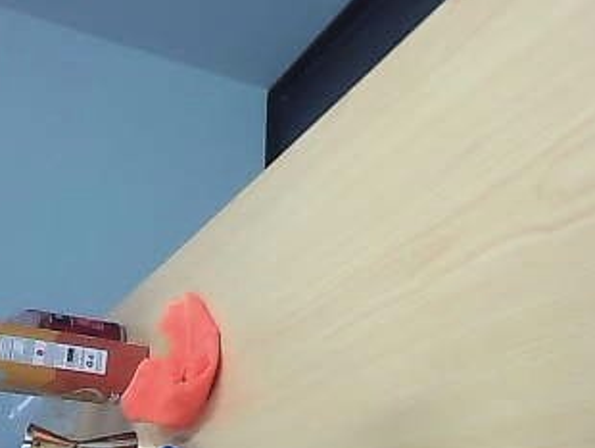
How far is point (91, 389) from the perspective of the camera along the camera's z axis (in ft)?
3.455

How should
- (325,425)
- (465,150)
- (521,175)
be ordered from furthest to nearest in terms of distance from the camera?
(325,425) > (465,150) > (521,175)

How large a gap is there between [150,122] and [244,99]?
0.358m

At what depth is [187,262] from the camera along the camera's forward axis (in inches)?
41.47

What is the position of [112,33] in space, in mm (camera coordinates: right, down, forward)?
(-533, -546, 2557)

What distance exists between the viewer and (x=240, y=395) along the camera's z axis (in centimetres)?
82.6

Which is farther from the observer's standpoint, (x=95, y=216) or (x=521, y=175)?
(x=95, y=216)

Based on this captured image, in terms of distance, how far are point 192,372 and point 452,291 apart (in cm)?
40.2

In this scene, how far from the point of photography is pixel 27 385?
1.027 meters

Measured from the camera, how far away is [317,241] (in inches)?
29.66

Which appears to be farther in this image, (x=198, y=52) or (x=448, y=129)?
(x=198, y=52)

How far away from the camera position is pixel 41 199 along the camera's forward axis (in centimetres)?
226.9

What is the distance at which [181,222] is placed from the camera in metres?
2.469

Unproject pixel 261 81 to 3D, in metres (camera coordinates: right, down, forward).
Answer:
(-0.113, -0.453, 2.807)

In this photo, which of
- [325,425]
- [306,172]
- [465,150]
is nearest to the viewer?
[465,150]

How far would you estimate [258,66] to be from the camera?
2.737 meters

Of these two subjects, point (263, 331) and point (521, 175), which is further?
point (263, 331)

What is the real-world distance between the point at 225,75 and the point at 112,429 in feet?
5.742

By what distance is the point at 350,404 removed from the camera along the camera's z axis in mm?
647

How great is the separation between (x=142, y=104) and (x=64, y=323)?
1.483m

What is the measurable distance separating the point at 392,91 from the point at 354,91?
6.4cm

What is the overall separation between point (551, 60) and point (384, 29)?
1.895 m

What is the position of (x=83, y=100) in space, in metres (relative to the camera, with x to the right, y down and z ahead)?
(-0.592, -0.339, 2.450)
